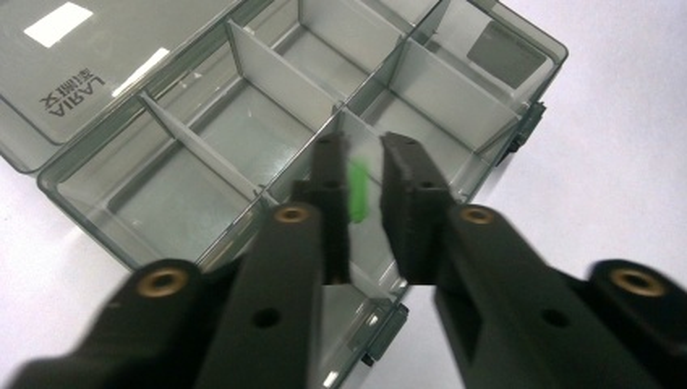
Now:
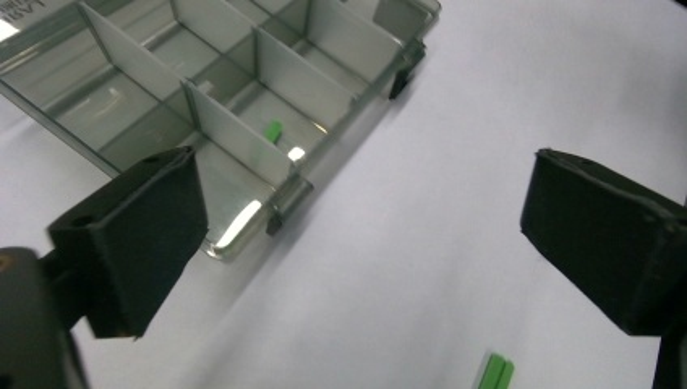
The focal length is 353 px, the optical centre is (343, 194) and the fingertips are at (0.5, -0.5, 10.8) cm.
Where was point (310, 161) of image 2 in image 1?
[408, 288]
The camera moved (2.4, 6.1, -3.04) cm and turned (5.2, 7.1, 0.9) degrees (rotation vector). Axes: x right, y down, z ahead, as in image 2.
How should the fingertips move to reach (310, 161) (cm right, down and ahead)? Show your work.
Same point in image 1: (408, 288)
Lens distortion: small
With the camera's turn undone = (408, 288) rotated by (-5.2, -7.1, -0.9) degrees = (366, 321)
Shift in y = 321 - 161 = 160 px
Pixels from centre = 321 - 194 = 127 px
Depth = (focal length · move down - pixels from centre · move ahead) / shift = (353 · 6.1 - 127 · (-3.04)) / 160 = (2153.3 - (-386.08)) / 160 = 2539.38 / 160 = 15.9 cm
Right of the camera = (x - centre x) · depth / focal length = (310 - 343) · 15.9 / 353 = -1.5 cm
Down from the camera = (y - centre y) · depth / focal length = (161 - 194) · 15.9 / 353 = -1.5 cm
From the fingertips = (right, down, depth) - fingertips = (-1.5, -1.5, 15.9) - (0.5, -0.5, 10.8) = (-2.0, -1.0, 5.1) cm
Would closing now pinch that exact spot? no
